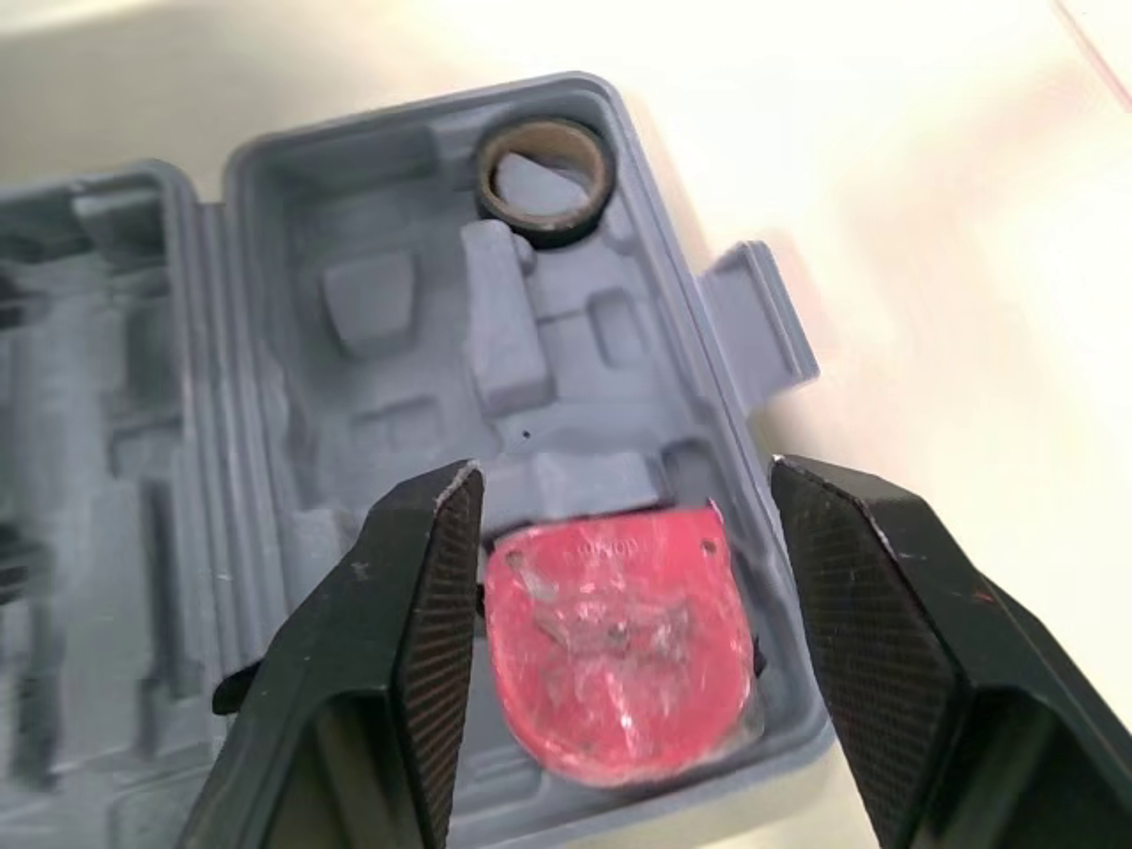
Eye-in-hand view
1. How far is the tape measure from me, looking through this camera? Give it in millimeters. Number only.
153
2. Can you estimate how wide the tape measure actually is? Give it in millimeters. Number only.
57
